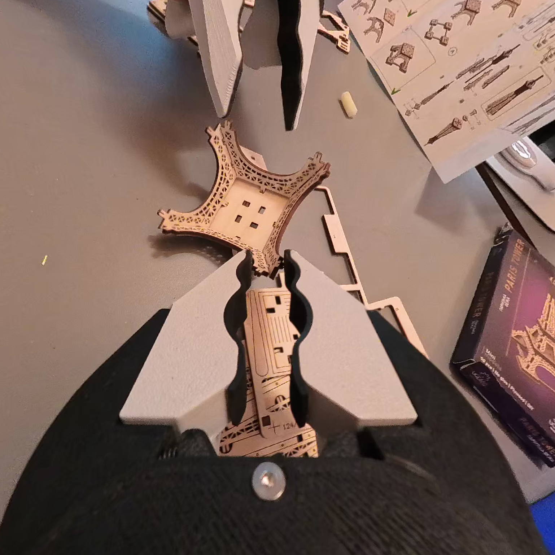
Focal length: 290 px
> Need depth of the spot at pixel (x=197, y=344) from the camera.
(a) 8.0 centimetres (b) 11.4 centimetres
(a) 8.0 centimetres
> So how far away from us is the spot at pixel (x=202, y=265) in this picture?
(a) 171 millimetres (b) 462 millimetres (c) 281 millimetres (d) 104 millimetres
(a) 171 millimetres
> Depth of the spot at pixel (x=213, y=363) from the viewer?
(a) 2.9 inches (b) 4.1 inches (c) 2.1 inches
(a) 2.9 inches
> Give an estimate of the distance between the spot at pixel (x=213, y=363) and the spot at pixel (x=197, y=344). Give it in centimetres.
0.9 centimetres
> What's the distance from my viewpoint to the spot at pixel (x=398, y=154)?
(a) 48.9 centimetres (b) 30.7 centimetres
(b) 30.7 centimetres
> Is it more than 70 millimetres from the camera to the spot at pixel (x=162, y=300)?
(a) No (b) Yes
(b) Yes
